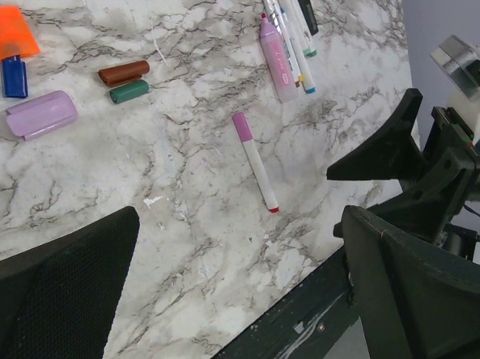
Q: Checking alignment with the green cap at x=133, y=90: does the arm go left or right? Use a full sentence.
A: To bring the tool in line with the green cap at x=133, y=90, nudge it left.
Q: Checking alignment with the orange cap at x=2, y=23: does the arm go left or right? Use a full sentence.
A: To bring the tool in line with the orange cap at x=2, y=23, nudge it left.
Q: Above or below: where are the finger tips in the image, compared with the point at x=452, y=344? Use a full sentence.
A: The finger tips appear above the point at x=452, y=344 in the image.
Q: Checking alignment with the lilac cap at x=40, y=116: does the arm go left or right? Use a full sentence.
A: To bring the tool in line with the lilac cap at x=40, y=116, nudge it left.
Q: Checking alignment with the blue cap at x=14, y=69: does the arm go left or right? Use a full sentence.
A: To bring the tool in line with the blue cap at x=14, y=69, nudge it left.
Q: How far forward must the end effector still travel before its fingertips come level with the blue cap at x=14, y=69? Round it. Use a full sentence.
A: Along the tool axis, the blue cap at x=14, y=69 sits beyond the tool tip by 11 cm.
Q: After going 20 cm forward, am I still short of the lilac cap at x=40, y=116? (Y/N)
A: N
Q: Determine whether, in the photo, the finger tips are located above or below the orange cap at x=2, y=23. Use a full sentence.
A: The finger tips appear below the orange cap at x=2, y=23 in the photo.
